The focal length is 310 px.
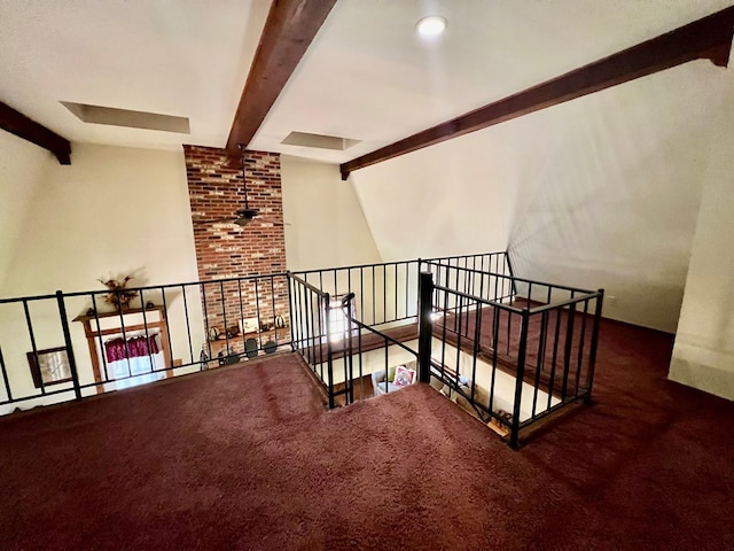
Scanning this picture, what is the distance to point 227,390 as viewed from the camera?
255 cm

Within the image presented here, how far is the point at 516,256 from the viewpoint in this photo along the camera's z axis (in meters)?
4.86

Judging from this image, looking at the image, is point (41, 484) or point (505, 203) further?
point (505, 203)

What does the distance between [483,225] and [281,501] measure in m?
4.29

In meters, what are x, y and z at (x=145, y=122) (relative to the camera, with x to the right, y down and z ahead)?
(-2.80, -1.93, 3.86)

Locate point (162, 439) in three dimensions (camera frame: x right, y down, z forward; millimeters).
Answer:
(-1334, 1065, 1991)

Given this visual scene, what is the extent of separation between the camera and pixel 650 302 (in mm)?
3635

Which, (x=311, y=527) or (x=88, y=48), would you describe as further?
(x=88, y=48)

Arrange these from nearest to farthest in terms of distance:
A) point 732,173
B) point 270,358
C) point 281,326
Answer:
point 732,173 → point 270,358 → point 281,326

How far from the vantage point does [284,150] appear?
5078 millimetres

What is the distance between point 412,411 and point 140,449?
5.79ft

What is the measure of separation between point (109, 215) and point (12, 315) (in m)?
2.06

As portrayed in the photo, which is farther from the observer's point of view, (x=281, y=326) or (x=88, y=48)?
(x=281, y=326)

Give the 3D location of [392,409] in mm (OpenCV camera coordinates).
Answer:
(187, 968, 2215)

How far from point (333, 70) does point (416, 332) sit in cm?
327

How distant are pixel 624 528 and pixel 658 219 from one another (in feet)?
9.16

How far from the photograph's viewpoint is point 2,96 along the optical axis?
2.75 m

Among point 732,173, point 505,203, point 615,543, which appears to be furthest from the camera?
point 505,203

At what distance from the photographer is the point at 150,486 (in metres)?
1.63

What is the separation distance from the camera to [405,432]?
78.0 inches

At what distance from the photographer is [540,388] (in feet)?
9.11

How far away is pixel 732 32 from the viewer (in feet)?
5.59

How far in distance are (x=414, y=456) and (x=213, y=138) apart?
15.2 ft
